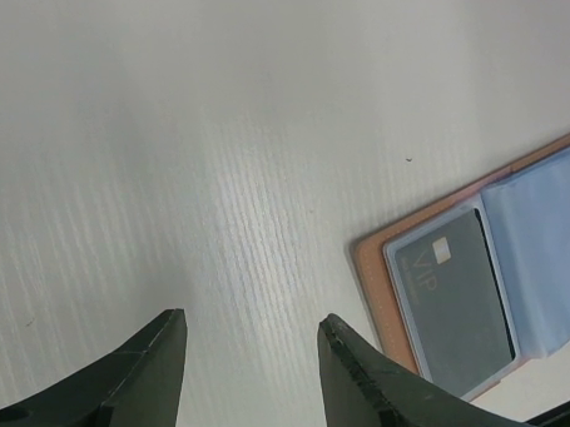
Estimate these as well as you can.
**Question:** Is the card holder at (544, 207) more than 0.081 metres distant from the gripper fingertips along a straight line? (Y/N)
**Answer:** Y

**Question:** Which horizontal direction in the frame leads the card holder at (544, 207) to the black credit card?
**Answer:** Left

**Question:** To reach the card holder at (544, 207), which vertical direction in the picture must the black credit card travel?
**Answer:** Up

